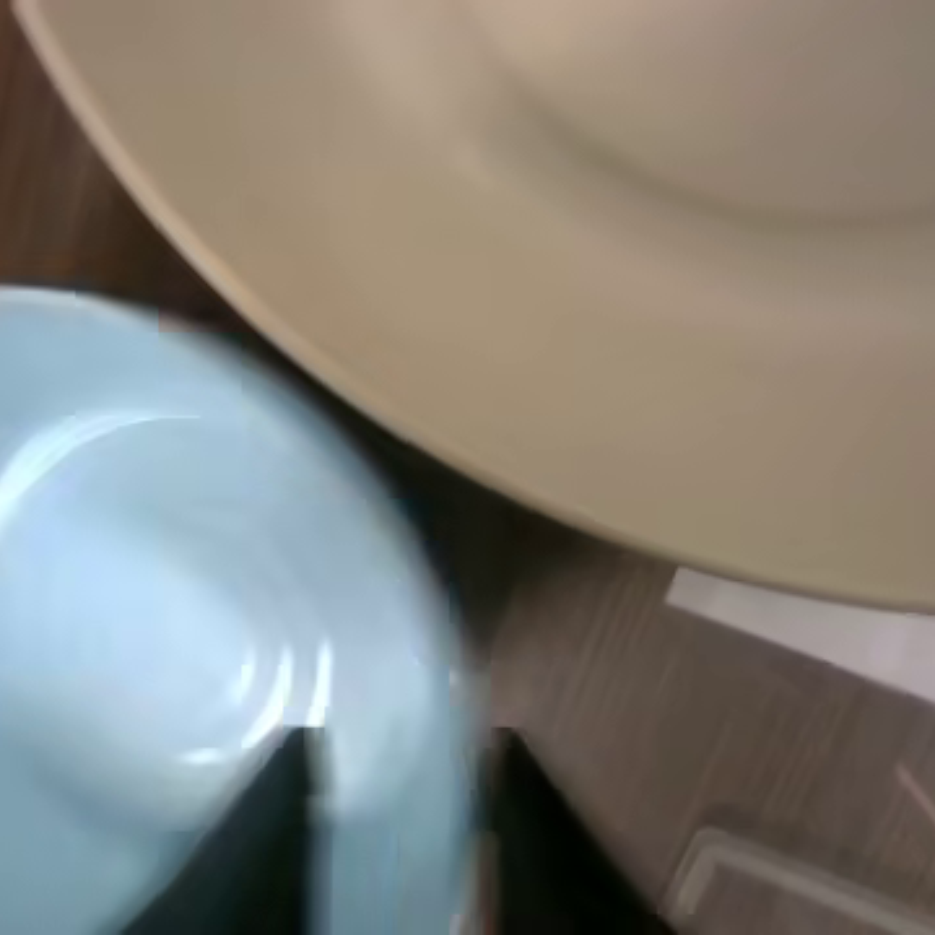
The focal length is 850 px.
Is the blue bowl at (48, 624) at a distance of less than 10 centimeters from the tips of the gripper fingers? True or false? true
